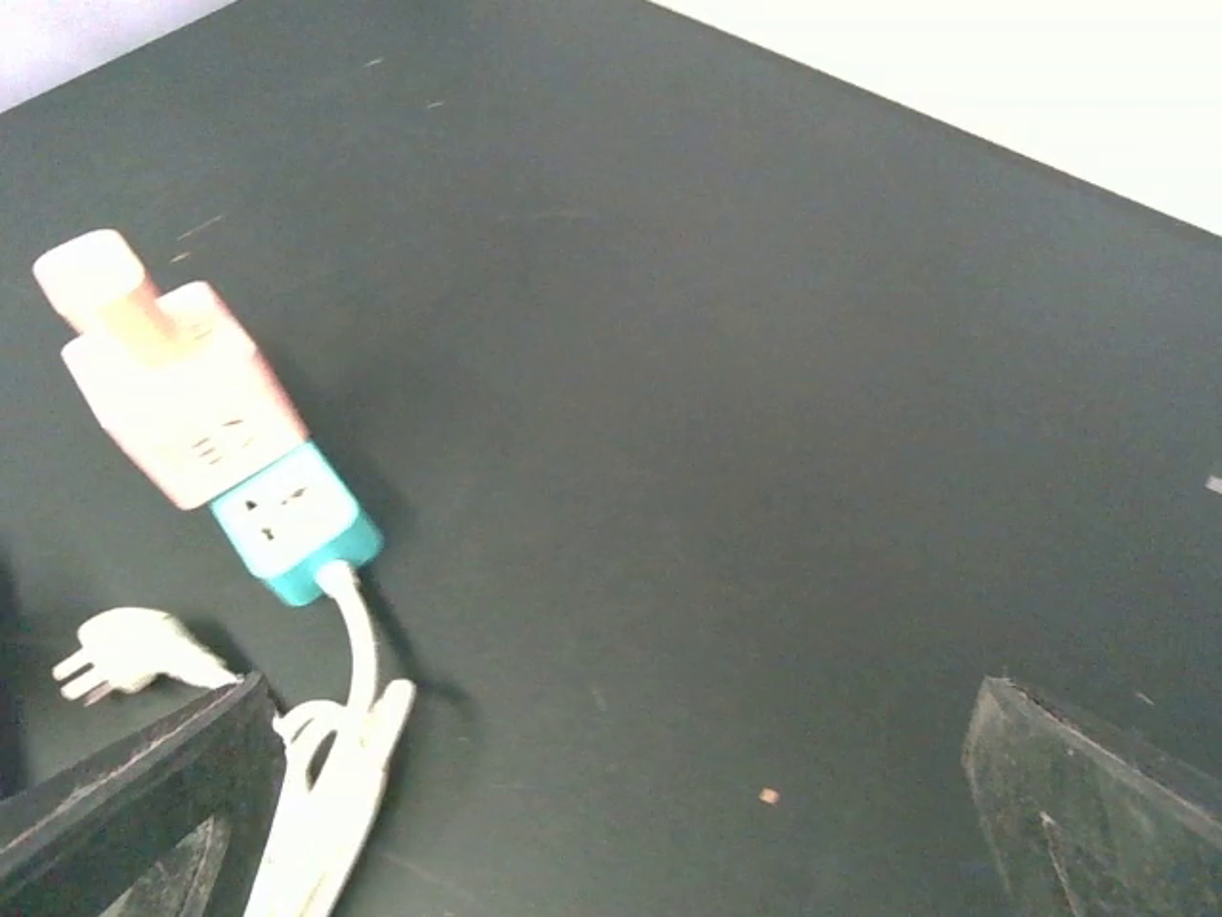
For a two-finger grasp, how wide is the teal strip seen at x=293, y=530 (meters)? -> 0.050 meters.
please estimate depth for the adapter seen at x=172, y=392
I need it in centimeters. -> 28.1 centimeters.
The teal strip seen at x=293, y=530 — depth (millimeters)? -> 304 millimeters.
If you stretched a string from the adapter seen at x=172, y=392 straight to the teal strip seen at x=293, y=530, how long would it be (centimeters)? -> 6.9 centimeters.
